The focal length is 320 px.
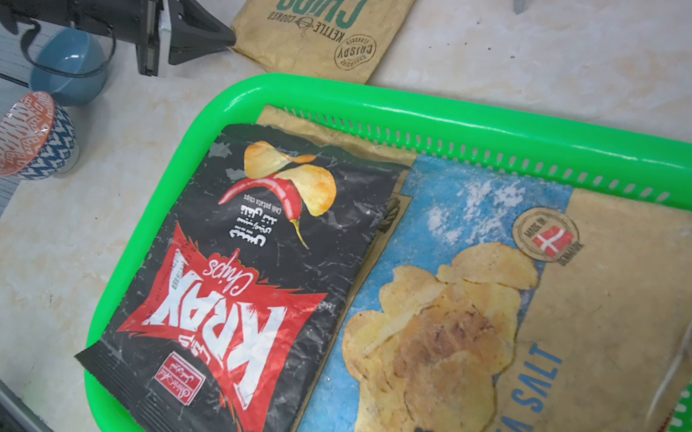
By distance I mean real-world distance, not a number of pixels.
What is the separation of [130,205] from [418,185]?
367 mm

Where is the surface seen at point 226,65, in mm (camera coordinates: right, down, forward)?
(-152, -174, 424)

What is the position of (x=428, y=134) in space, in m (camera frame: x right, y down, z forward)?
(0.052, -0.047, 0.212)

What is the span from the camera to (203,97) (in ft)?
1.37

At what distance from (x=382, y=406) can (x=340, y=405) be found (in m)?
0.02

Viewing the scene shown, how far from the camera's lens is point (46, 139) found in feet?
1.28

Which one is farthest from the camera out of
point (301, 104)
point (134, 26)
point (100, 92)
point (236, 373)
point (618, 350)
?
point (100, 92)

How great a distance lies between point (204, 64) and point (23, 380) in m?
0.42

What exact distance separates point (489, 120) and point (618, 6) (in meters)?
0.21

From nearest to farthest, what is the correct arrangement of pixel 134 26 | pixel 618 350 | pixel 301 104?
pixel 618 350 → pixel 301 104 → pixel 134 26

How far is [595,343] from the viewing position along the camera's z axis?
13.6cm

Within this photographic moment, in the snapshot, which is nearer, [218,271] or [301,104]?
[218,271]

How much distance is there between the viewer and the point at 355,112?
229 mm

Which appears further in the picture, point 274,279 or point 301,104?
point 301,104

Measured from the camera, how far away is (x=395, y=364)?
0.16m

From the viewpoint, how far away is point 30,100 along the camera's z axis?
43.1 cm

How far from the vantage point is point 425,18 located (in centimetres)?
35.2

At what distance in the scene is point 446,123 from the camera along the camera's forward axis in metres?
0.20

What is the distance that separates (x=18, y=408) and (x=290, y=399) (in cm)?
40.8

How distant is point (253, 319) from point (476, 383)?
0.398 feet

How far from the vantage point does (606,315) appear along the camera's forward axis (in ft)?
0.45

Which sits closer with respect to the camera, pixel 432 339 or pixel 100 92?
pixel 432 339

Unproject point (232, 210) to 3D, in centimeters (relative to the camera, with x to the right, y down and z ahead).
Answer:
(-7.6, -0.2, 21.6)
